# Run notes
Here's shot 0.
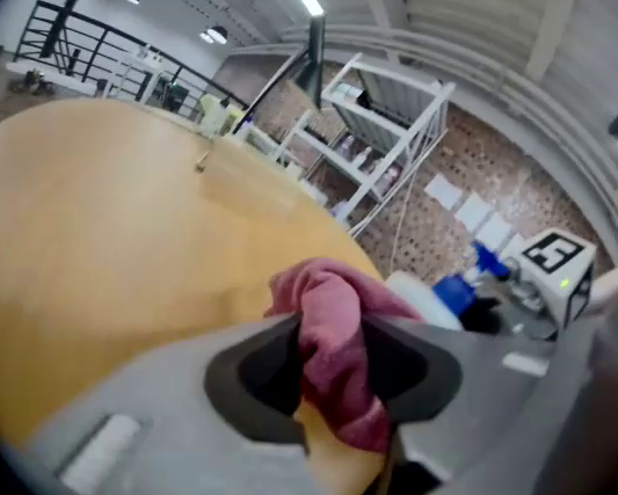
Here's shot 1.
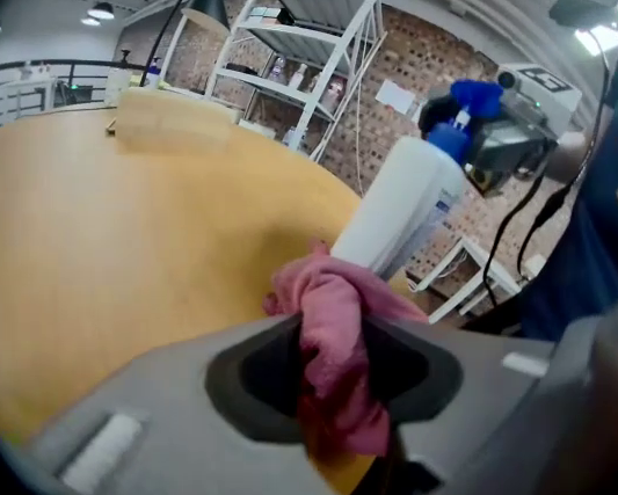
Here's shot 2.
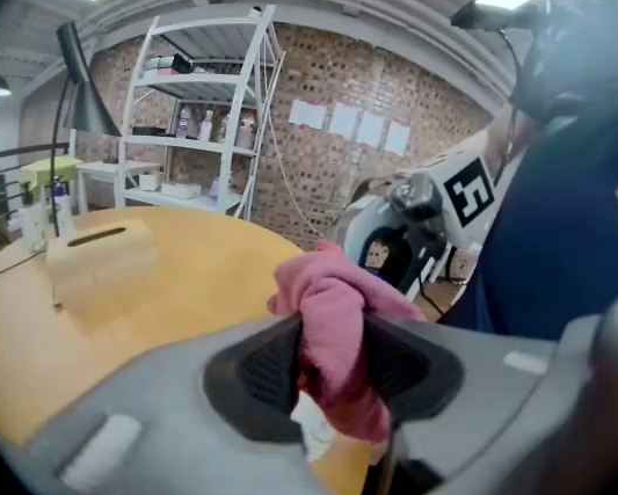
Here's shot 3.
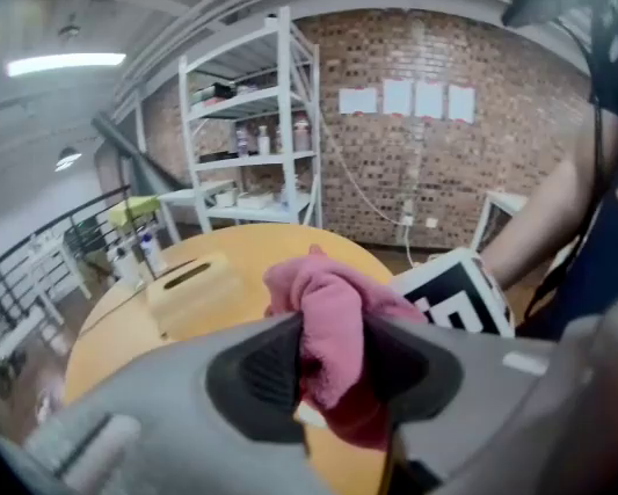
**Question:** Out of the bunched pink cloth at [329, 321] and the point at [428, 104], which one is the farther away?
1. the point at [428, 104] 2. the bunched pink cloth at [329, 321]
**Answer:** 1

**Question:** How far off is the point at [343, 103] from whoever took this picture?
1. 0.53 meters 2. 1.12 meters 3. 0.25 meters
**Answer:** 2

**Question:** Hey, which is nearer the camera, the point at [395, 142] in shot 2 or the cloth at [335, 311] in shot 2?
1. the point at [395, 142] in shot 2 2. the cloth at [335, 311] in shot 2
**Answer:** 2

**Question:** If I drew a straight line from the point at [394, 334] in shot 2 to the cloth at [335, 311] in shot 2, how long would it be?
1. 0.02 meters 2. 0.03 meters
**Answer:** 2

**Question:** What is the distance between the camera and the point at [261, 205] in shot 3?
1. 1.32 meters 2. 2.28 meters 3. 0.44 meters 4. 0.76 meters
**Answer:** 1

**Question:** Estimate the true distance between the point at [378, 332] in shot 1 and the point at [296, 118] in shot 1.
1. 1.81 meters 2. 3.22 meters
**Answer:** 1

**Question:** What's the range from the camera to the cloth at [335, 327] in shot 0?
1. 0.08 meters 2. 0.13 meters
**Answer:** 1

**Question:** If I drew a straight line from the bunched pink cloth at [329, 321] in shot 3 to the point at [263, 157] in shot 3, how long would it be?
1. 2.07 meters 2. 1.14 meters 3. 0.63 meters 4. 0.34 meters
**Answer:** 2

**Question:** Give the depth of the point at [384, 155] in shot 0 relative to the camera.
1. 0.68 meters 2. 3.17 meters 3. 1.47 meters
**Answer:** 3

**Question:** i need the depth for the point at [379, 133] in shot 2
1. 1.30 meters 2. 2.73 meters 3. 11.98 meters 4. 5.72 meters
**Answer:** 1

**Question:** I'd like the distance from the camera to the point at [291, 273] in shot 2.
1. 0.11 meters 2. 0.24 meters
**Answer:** 1

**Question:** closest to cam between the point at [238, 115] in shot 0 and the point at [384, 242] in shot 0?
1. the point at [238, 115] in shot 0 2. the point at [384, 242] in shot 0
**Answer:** 2

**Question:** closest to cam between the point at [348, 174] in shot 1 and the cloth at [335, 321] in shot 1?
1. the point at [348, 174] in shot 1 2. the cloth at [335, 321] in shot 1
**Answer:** 2

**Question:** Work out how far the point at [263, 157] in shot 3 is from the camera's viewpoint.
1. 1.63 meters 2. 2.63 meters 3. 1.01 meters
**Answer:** 3

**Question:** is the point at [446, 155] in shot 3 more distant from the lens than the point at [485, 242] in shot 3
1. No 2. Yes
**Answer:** 1

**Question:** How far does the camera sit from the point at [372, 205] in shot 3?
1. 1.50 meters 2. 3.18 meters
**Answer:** 1

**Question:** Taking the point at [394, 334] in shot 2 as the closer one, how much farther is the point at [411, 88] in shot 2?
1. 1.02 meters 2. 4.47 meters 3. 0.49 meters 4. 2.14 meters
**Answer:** 1

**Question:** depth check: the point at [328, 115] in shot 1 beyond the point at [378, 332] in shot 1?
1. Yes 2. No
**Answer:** 1

